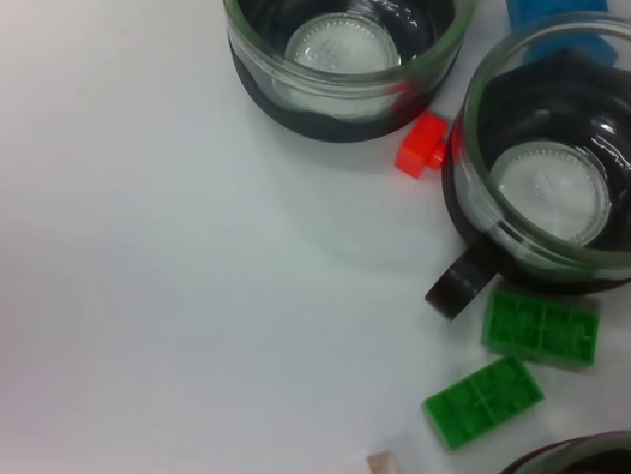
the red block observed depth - 23.9 centimeters
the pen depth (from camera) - Can't see any pen
